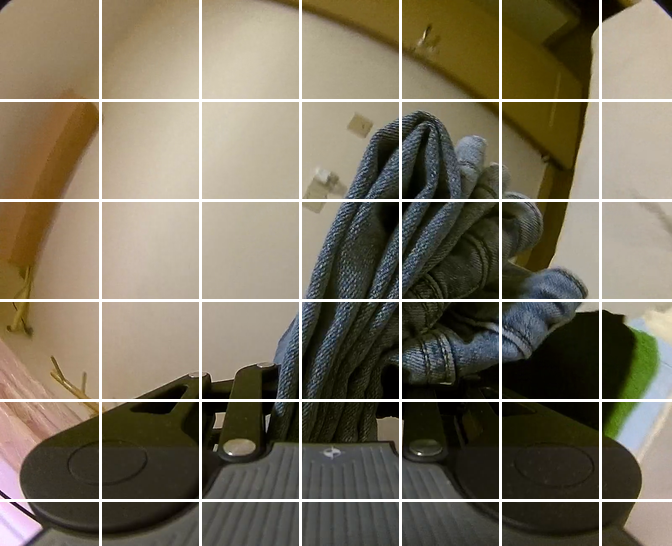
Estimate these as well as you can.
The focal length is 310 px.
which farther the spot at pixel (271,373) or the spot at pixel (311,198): The spot at pixel (311,198)
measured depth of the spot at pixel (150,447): 5.2 cm
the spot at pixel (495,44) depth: 115.2 cm
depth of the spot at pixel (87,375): 120.2 cm
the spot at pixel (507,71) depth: 117.7 cm
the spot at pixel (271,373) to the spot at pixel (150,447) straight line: 5.1 cm
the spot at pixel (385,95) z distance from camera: 127.4 cm
